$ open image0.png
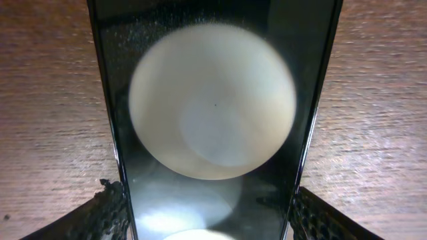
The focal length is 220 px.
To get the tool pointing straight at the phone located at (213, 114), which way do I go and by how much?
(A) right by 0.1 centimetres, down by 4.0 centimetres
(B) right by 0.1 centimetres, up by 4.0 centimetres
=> B
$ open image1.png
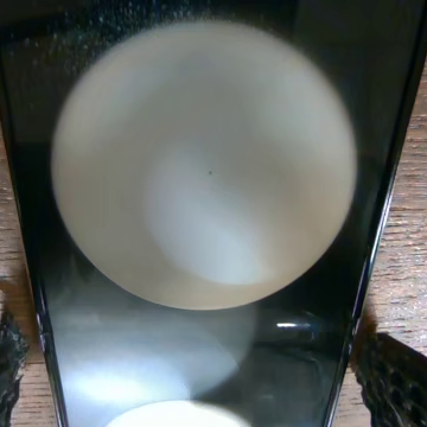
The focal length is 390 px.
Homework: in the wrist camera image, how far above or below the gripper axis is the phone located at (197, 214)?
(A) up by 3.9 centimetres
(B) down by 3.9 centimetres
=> A
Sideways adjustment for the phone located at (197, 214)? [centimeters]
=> Right by 0.1 centimetres
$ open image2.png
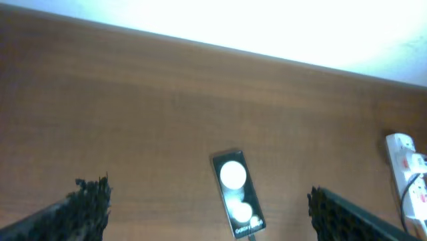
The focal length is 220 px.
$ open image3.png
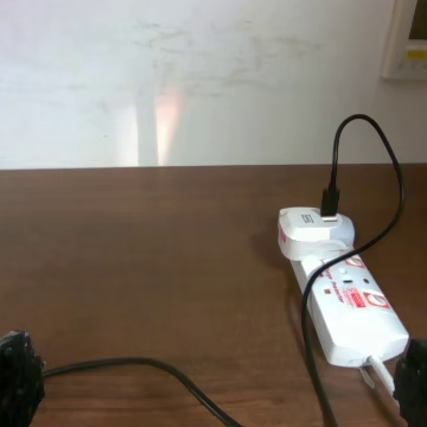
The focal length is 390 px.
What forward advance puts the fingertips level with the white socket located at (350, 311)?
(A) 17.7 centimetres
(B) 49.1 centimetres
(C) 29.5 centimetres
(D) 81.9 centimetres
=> A
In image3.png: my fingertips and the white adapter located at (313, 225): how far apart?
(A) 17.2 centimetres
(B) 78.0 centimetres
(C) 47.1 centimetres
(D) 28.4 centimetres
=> D
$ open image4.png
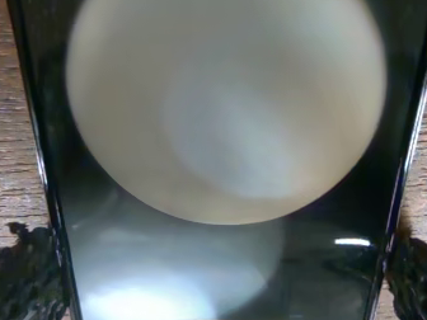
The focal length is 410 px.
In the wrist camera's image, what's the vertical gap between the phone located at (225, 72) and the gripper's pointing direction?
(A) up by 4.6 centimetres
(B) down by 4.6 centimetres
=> A
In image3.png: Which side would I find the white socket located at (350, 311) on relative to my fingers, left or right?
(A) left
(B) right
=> B
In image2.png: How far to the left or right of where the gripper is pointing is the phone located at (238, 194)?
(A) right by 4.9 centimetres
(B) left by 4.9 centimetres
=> A
